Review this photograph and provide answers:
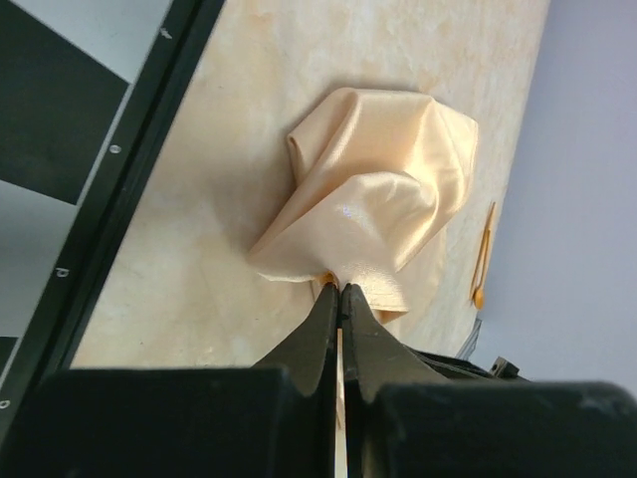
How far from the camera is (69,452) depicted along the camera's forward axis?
0.102 ft

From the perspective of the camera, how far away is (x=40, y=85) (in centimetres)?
10.0

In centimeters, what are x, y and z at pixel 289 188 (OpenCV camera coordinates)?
(-1.5, -2.6, 22.6)

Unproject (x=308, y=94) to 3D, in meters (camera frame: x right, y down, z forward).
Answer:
(-0.005, -0.073, 0.219)

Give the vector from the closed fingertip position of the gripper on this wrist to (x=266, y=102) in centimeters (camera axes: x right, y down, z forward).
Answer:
(-3.2, -8.1, 4.6)

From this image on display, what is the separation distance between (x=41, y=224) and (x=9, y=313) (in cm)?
2.3

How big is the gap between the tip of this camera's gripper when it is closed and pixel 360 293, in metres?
0.014

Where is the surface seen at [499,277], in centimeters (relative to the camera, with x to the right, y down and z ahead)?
(39.6, 8.4, 91.7)

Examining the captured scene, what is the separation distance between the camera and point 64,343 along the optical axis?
0.120 meters

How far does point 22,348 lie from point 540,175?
0.893 meters

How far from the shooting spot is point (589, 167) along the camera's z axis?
2.546ft

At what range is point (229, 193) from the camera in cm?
19.0

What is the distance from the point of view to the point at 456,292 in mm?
661

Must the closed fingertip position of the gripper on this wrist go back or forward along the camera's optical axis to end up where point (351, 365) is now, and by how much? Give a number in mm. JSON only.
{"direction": "back", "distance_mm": 69}

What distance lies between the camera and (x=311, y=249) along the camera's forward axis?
17.0 centimetres

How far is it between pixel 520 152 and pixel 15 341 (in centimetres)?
89.3

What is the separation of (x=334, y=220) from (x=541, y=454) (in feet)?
0.498

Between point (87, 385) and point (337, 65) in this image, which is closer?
point (87, 385)

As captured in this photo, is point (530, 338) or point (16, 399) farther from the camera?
point (530, 338)

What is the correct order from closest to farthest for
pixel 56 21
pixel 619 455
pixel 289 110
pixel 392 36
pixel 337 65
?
1. pixel 619 455
2. pixel 56 21
3. pixel 289 110
4. pixel 337 65
5. pixel 392 36

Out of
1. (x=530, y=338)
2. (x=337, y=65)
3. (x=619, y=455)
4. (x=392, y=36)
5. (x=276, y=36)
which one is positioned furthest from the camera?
(x=530, y=338)

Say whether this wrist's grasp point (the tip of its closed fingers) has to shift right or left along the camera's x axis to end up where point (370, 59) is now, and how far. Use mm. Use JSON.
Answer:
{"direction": "right", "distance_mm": 24}

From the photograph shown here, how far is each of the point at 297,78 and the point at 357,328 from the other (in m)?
0.147

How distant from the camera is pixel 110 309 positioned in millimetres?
156

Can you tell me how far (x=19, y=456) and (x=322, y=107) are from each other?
210mm

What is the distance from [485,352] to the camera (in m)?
0.979
